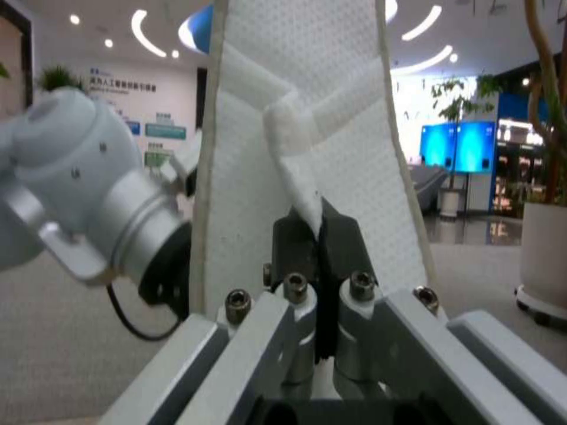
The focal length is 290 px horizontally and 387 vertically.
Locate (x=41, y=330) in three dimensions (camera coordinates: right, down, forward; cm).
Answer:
(-94.9, 33.9, 111.1)

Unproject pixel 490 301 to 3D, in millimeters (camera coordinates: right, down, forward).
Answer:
(1232, 390, 1700)

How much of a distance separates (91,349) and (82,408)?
280 millimetres

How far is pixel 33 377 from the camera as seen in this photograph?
0.869 metres

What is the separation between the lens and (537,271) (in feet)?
4.801

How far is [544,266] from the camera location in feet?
4.717

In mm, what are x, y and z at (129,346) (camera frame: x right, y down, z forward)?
(-566, 364, 1043)

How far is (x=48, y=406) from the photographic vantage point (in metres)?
0.775

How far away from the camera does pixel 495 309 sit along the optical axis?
1.605 m

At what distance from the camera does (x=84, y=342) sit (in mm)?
1056

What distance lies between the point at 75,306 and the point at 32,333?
22.2 cm

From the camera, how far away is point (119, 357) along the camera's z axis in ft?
3.246

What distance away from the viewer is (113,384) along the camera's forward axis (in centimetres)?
86.6

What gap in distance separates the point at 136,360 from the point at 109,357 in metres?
0.098

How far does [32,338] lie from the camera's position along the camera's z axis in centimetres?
105.7
